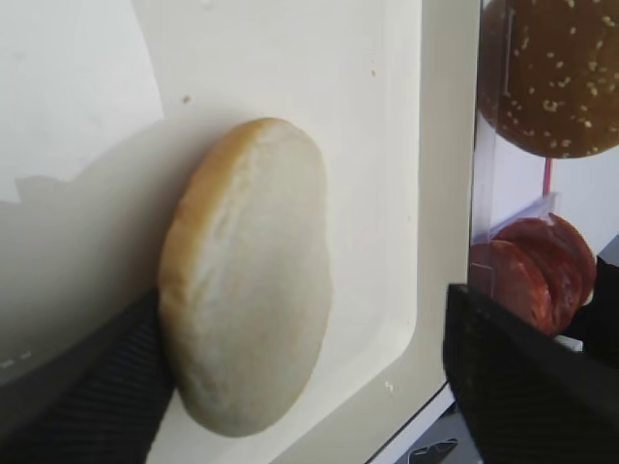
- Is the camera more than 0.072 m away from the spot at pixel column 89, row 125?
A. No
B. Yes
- B. Yes
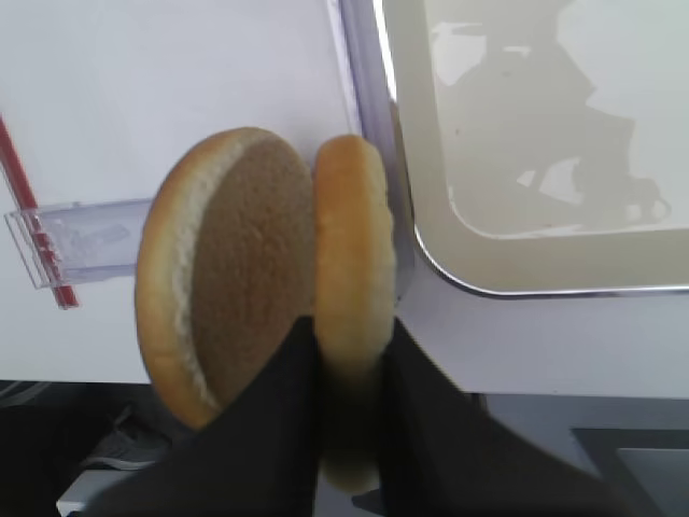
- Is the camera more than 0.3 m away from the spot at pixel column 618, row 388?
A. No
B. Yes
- A. No
